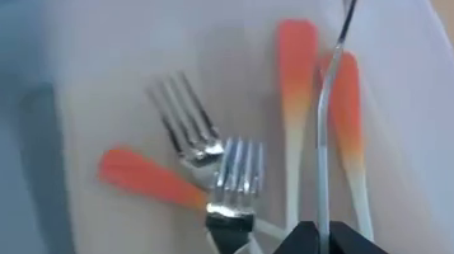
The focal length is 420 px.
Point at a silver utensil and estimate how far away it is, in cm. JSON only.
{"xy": [239, 174], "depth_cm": 19.1}
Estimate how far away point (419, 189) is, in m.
0.200
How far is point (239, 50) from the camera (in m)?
0.209
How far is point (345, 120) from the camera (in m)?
0.201
